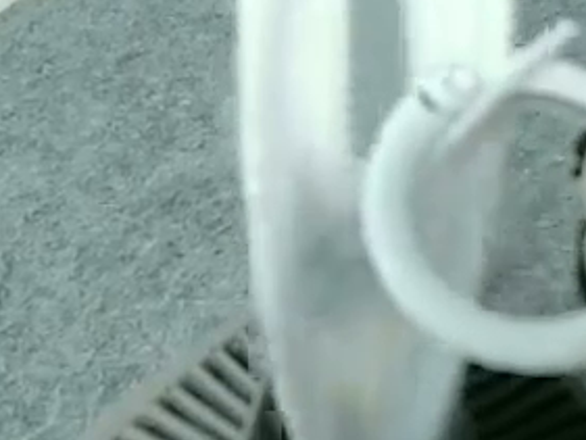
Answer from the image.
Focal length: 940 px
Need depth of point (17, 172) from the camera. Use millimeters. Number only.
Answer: 388
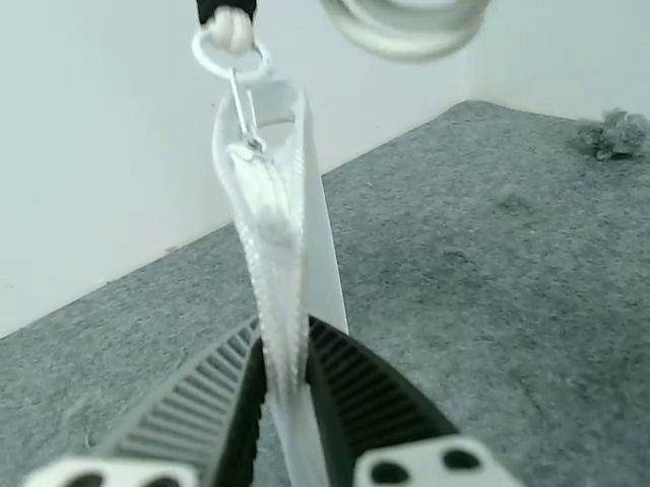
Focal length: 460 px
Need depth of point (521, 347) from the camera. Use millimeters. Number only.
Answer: 277
